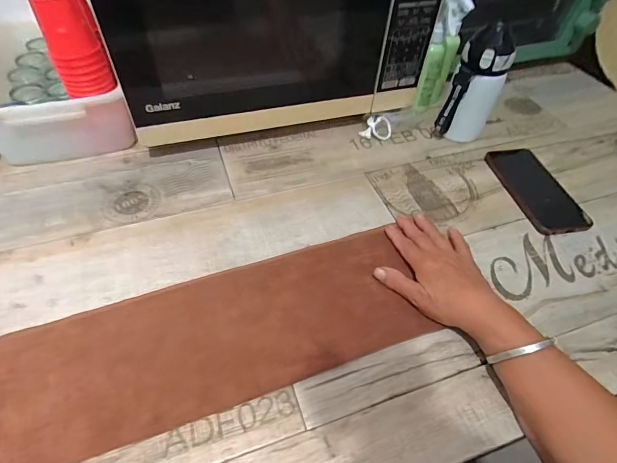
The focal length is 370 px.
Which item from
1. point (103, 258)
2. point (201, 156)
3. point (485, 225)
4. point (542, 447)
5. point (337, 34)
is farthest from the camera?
point (337, 34)

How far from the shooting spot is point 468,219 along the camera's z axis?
0.51m

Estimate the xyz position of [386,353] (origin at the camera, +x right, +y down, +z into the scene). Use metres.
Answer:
(0.079, 0.123, 0.381)

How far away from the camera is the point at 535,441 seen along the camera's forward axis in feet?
1.07

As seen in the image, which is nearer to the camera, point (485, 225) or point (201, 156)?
point (485, 225)

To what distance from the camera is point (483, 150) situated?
596mm

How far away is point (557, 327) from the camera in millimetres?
416

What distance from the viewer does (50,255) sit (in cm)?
44.2

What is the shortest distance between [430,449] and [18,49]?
825 mm

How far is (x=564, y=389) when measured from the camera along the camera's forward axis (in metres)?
0.32

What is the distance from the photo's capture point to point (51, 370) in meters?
0.35

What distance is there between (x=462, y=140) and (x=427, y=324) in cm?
34.6

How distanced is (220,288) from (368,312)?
16.3cm

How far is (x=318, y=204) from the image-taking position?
512 mm

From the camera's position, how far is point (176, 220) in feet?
1.58

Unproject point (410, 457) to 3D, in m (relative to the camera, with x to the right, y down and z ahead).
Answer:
(0.088, 0.194, 0.327)

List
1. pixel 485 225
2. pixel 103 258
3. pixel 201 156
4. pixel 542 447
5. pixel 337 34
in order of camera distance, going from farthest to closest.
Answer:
pixel 337 34, pixel 201 156, pixel 485 225, pixel 103 258, pixel 542 447

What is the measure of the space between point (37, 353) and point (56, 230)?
16.9 centimetres

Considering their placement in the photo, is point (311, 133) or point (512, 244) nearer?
point (512, 244)

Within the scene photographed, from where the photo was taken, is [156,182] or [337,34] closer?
[156,182]

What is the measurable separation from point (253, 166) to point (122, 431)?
369 millimetres

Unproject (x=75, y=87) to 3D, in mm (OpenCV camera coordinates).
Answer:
(-318, -196, 493)

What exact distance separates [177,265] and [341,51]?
0.50 metres
